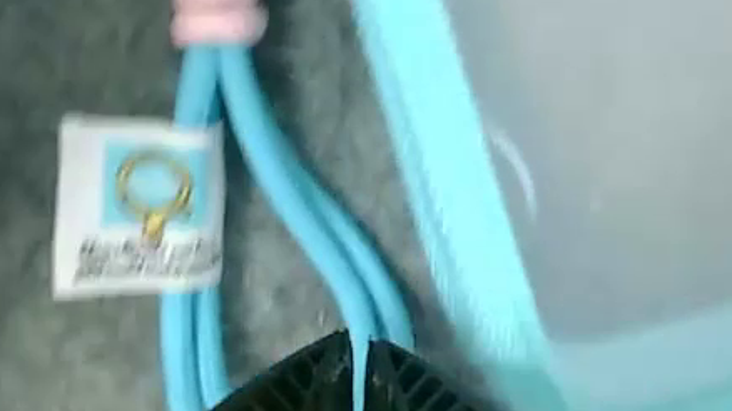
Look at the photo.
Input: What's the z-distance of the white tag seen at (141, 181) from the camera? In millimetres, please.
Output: 136
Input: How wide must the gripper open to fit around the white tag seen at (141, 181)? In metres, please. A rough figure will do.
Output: 0.03
